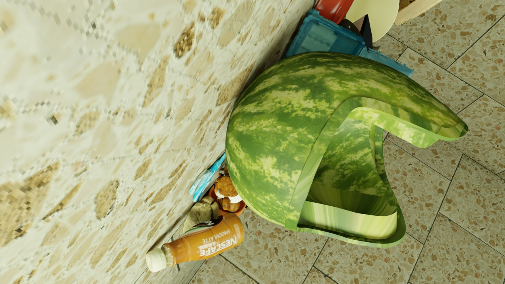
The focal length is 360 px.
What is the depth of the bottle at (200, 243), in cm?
59.5
